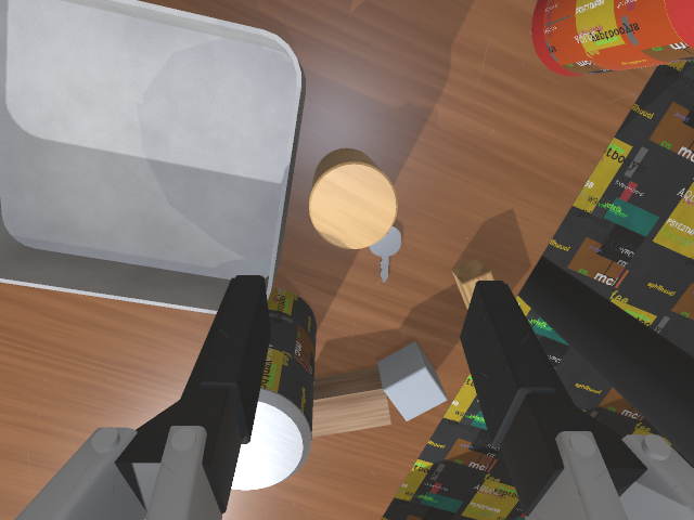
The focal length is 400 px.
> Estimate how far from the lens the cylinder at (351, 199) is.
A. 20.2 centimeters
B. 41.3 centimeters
A
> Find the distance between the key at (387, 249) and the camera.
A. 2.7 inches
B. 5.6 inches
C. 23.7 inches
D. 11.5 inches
D
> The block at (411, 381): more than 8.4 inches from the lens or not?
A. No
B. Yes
B
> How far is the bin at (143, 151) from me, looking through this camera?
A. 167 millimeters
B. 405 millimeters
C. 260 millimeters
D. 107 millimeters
C
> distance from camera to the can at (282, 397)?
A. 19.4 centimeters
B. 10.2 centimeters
A
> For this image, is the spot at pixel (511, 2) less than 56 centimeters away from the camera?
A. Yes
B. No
A
